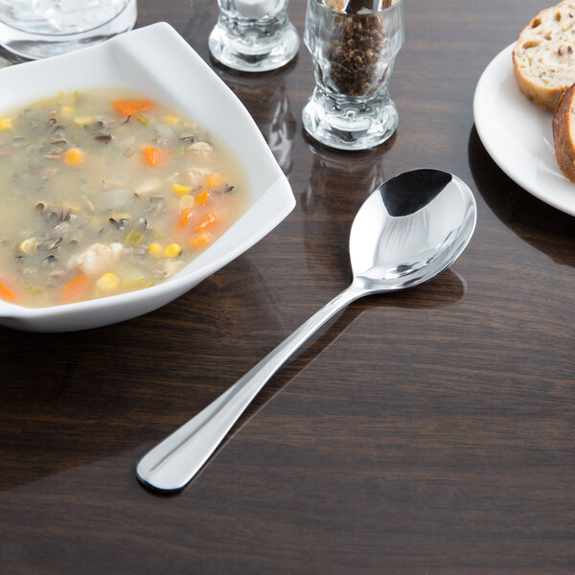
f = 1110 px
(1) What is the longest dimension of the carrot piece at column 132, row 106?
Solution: 1.8 cm
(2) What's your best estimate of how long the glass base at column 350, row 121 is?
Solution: 4.1 cm
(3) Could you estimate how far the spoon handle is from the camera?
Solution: 37.1 cm
